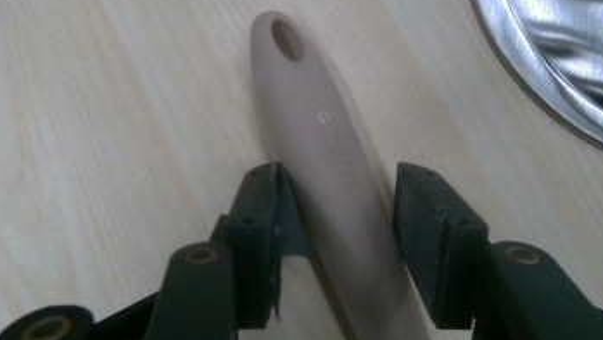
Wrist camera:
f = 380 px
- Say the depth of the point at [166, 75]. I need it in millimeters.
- Approx. 119 mm
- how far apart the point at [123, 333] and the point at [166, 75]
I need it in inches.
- Approx. 3.2 in
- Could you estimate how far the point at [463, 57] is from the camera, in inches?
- Approx. 4.7 in
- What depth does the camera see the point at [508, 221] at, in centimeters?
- Approx. 11.4 cm
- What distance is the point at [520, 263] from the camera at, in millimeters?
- Approx. 64 mm
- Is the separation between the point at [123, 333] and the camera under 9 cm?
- Yes
